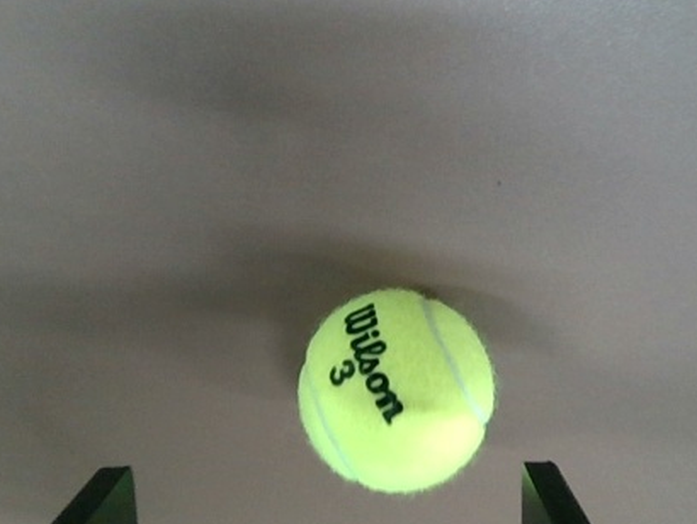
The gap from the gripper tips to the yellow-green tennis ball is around 0.047 m.
